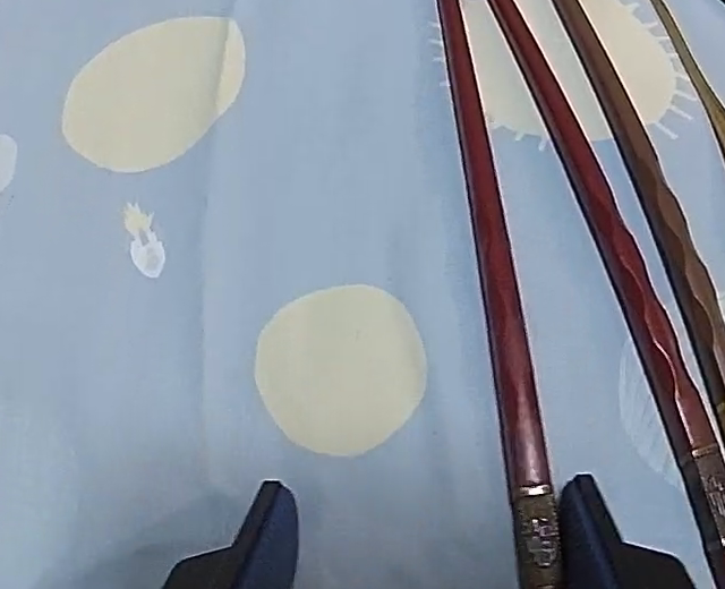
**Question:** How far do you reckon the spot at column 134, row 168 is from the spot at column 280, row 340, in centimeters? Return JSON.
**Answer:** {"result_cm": 5.9}

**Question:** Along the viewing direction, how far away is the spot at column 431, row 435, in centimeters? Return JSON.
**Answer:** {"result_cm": 12.7}

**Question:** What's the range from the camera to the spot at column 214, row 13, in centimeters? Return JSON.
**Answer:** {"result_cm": 18.2}

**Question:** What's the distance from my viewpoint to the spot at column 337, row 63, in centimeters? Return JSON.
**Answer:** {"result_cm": 17.0}

